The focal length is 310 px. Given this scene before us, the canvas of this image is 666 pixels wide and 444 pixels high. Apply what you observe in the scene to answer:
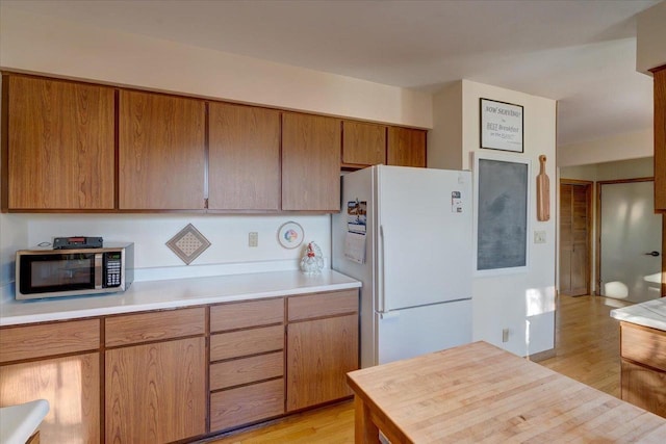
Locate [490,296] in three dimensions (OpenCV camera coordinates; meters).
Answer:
(1.33, 0.63, 2.61)

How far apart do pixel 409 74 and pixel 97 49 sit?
6.86 feet

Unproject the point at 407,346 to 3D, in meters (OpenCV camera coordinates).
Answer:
(0.51, 0.85, 2.10)

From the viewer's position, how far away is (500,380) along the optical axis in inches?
41.5

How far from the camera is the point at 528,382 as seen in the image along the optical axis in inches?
40.8

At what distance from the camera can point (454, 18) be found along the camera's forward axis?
1738 mm

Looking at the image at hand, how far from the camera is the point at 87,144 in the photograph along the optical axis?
183 centimetres

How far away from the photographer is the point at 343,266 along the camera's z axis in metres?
2.52

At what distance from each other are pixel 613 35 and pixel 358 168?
1.80 m

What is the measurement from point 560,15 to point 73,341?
3106mm

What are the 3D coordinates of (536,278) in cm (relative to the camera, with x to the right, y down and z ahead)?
(187, 52, 283)

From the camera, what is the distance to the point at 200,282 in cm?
219

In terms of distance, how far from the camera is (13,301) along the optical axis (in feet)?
5.59

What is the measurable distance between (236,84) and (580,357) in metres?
3.84

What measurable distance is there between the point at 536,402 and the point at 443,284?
1.29 meters

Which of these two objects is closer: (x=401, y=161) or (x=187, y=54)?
(x=187, y=54)

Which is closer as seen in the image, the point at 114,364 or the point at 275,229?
the point at 114,364

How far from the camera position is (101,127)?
6.06 ft

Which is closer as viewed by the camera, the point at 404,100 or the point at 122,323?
the point at 122,323

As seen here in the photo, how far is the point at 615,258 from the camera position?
4.94 m

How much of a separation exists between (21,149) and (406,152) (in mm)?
2613
